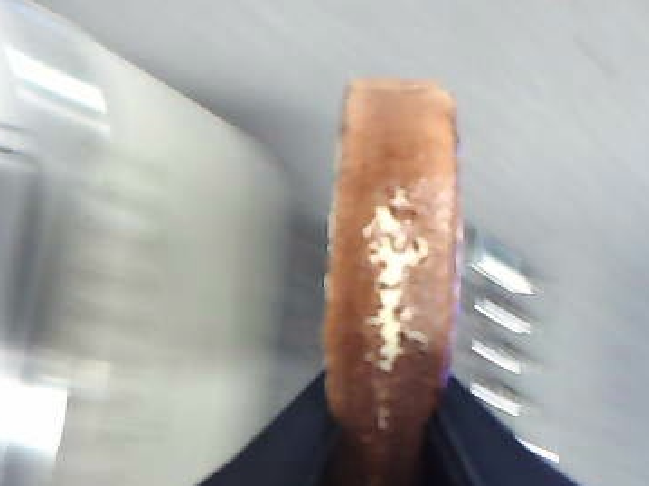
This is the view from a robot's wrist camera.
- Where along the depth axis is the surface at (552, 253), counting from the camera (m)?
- 0.38 meters.
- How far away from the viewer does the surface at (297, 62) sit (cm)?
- The camera is 43 centimeters from the surface at (297, 62).
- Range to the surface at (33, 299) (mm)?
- It's roughly 255 millimeters from the lens.
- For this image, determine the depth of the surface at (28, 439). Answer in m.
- Estimated at 0.25 meters.
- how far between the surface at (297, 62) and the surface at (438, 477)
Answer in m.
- I'd say 0.35 meters.
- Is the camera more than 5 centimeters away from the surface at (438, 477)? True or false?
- True
